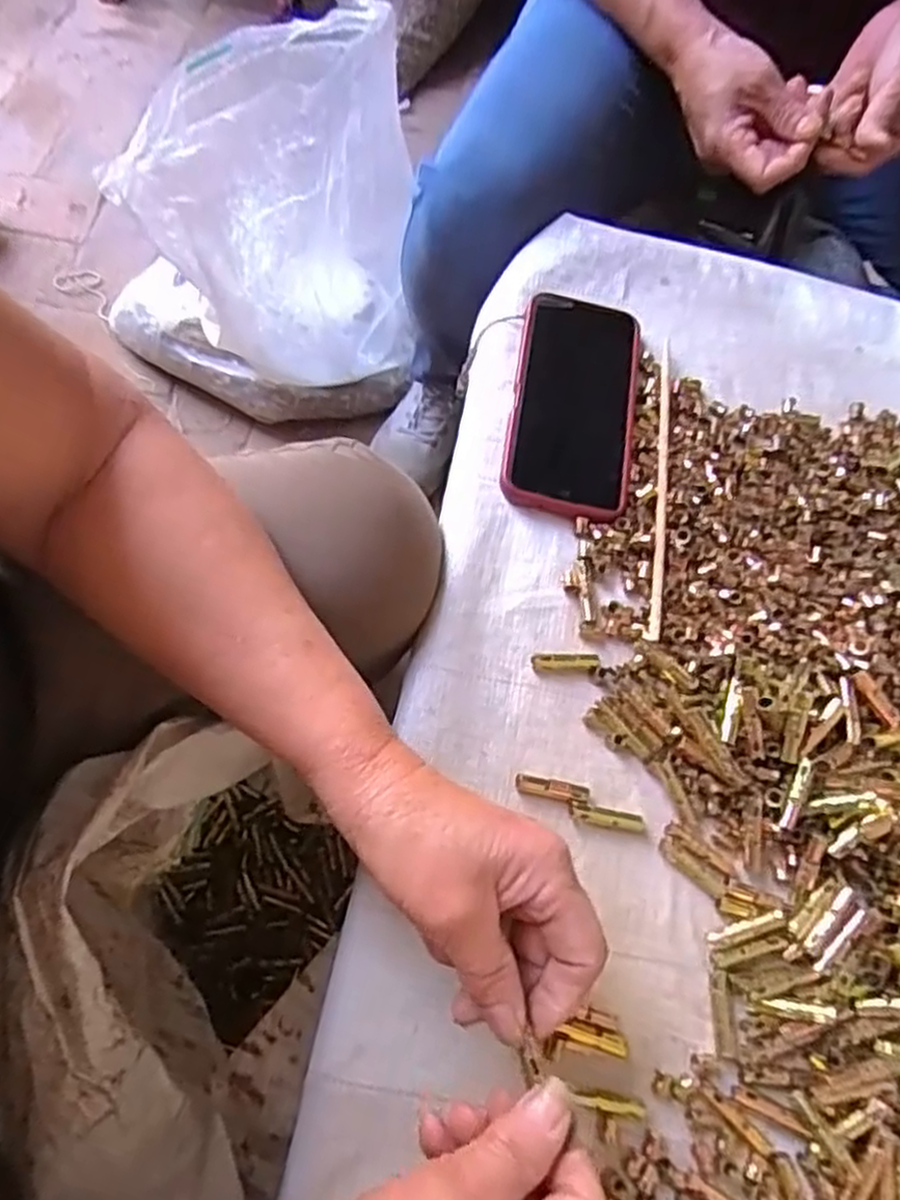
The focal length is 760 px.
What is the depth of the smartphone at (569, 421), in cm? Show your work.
Edges: (588, 302), (560, 516)
Physical span across the view ≈ 14.4 cm
Apparent span = √((588 - 560)² + (516 - 302)²) = 216 px
Depth = focal length · physical span / apparent span = 760 · 14.4 / 216 = 50.7 cm
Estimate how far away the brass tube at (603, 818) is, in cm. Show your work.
Edges: (570, 811), (645, 826)
Physical span across the view ≈ 4.3 cm
Apparent span = √((645 - 570)² + (826 - 811)²) = 76 px
Depth = focal length · physical span / apparent span = 760 · 4.3 / 76 = 43.0 cm
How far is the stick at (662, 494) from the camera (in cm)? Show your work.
Edges: (668, 346), (652, 642)
Physical span across the view ≈ 18.9 cm
Apparent span = √((668 - 652)² + (642 - 346)²) = 296 px
Depth = focal length · physical span / apparent span = 760 · 18.9 / 296 = 48.5 cm
